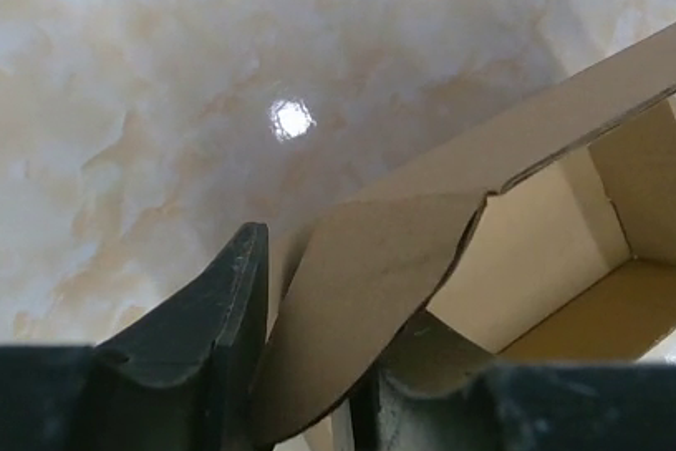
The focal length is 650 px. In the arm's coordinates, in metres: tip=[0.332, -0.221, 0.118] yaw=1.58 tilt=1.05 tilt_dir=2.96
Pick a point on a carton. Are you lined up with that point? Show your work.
Carton: pixel (559, 232)
Spot straight below the gripper: (211, 244)
Gap right in the image ≈ 0.157 m
Gap up in the image ≈ 0.006 m
Image right, in the arm's axes = (cos(yaw), sin(yaw)) = (cos(1.58), sin(1.58)) = (-0.009, 1.000)
Image up, in the arm's axes = (-sin(yaw), cos(yaw)) = (-1.000, -0.009)
Move = gap right * image right + gap up * image up = 0.157 * (-0.009, 1.000) + 0.006 * (-1.000, -0.009) = (-0.007, 0.157) m
New position = tip + move = (0.332, -0.221) + (-0.007, 0.157) = (0.325, -0.064) m
Length of the move = sqrt((-0.007)^2 + 0.157^2) = 0.157 m
Lined up (within 0.02 m)? 0.157 >= 0.02, so no
